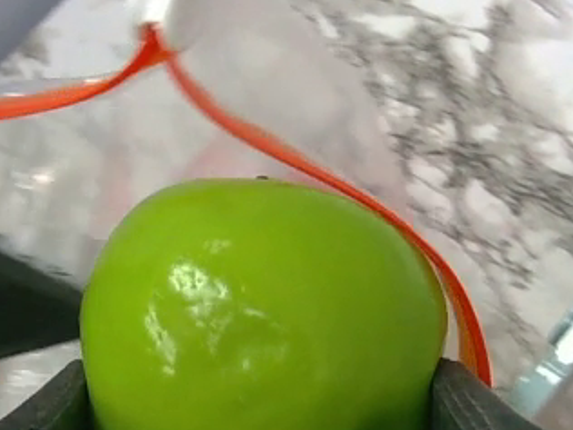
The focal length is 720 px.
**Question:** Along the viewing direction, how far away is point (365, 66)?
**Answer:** 45.8 cm.

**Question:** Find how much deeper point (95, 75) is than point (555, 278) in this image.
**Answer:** 18.6 cm.

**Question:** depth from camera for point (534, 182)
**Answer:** 38.7 cm.

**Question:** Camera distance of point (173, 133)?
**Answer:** 49.8 cm.

